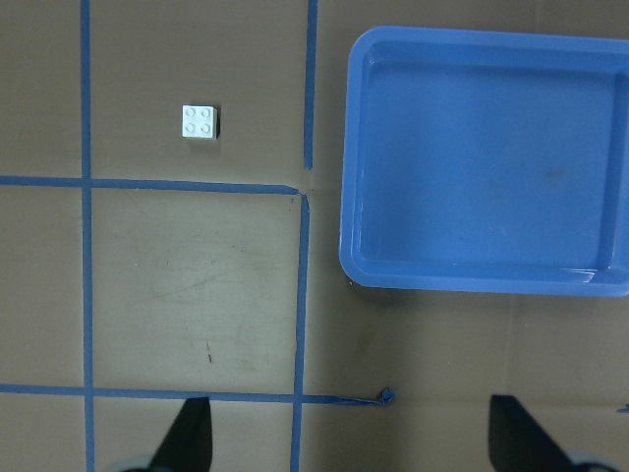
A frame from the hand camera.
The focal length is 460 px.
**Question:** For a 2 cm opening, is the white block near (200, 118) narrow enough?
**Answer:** no

